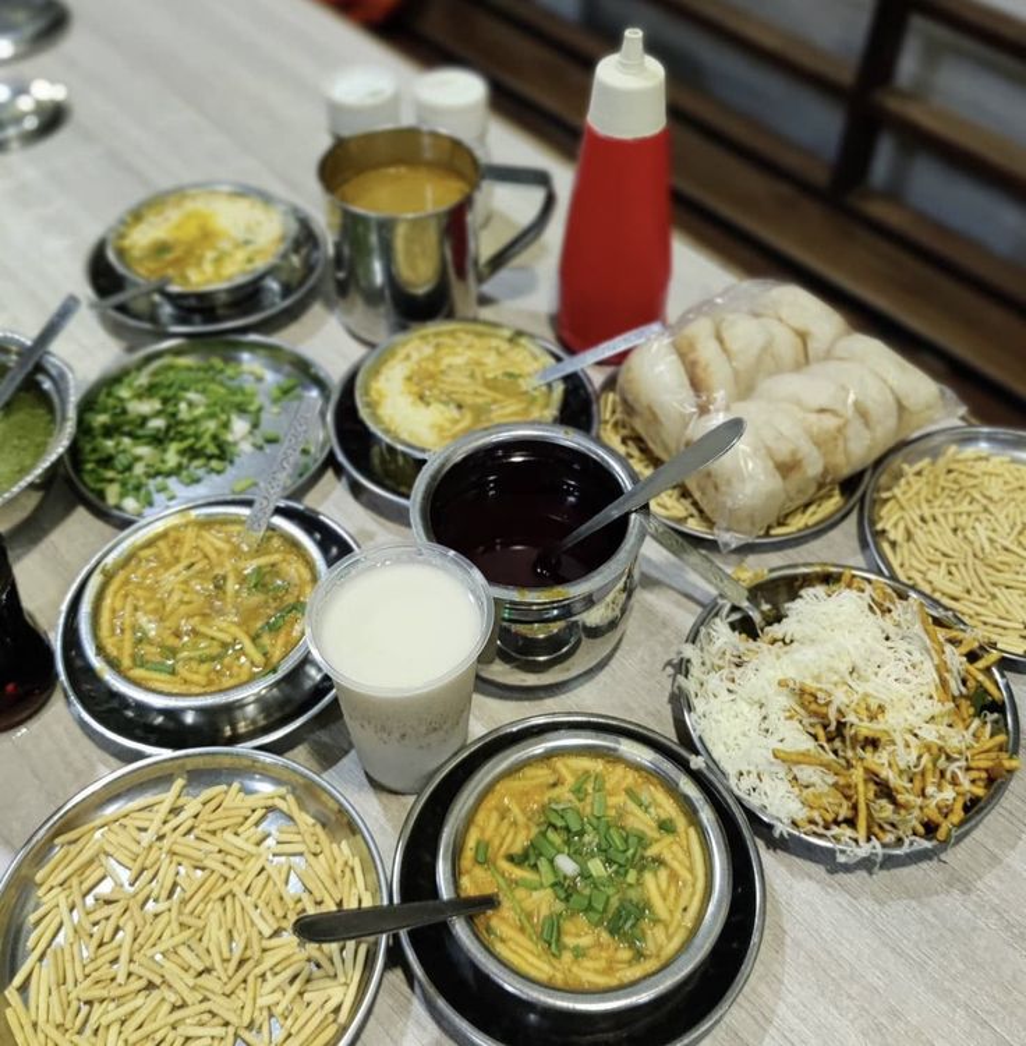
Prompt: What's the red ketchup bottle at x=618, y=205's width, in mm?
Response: 61 mm

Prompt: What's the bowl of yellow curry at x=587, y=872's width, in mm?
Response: 135 mm

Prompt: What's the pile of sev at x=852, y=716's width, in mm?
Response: 178 mm

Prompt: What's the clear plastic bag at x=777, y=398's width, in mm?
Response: 149 mm

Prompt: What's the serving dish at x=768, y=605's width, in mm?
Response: 176 mm

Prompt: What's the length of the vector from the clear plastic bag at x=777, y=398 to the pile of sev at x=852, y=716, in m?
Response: 0.214 m

